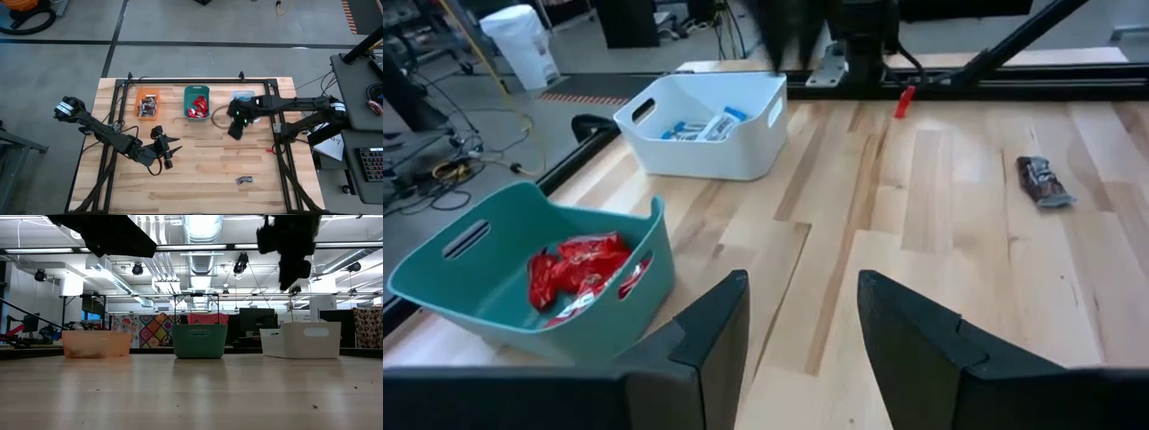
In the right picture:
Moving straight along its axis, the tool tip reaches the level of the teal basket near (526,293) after 22.9cm.
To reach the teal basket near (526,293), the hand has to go left.
